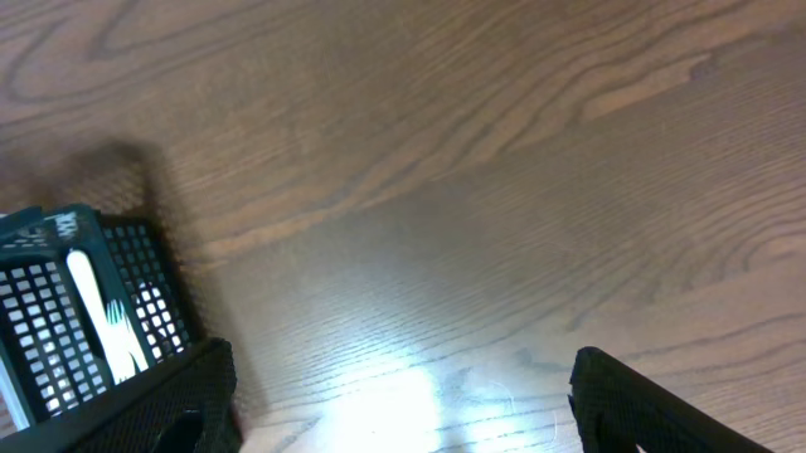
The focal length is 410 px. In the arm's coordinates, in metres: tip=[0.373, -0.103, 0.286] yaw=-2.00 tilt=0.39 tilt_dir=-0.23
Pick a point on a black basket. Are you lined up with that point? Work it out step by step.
Black basket: at (52, 351)
Spot straight below the gripper: (426, 248)
Error right in the image ≈ -0.348 m
Error up in the image ≈ -0.097 m
Image right, in the arm's axes = (cos(yaw), sin(yaw)) = (cos(-2.00), sin(-2.00)) = (-0.416, -0.909)
Image up, in the arm's axes = (-sin(yaw), cos(yaw)) = (0.909, -0.416)
Move = error right · image right + error up · image up = -0.348 · (-0.416, -0.909) + (-0.097) · (0.909, -0.416) = (0.057, 0.357) m
New position = tip + move = (0.373, -0.103) + (0.057, 0.357) = (0.430, 0.254) m
Distance to move = √(0.057² + 0.357²) = 0.362 m
Lined up (within 0.02 m)? 0.362 ≥ 0.02, so no
